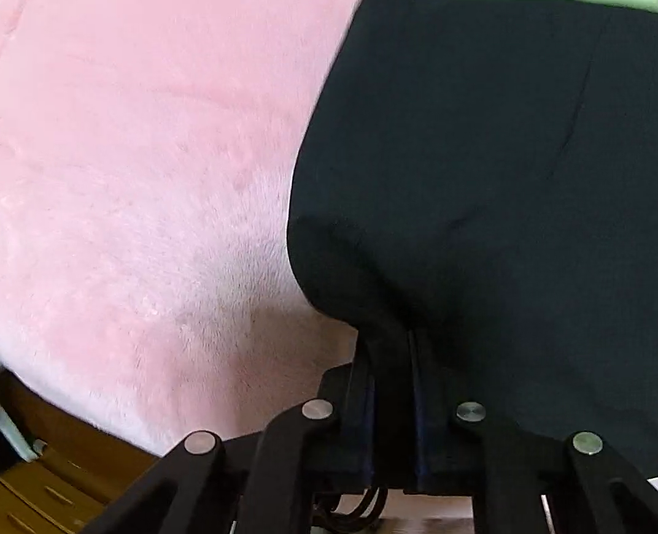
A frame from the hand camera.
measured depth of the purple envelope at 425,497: not in frame
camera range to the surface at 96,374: 13.8 centimetres
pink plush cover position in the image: 112,104
